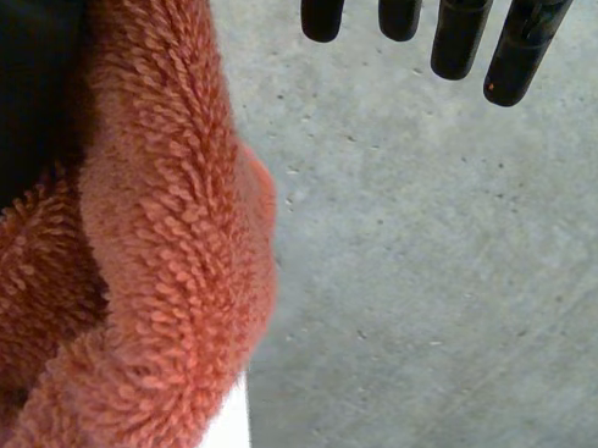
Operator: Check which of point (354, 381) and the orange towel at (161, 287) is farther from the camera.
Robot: Point (354, 381) is further away.
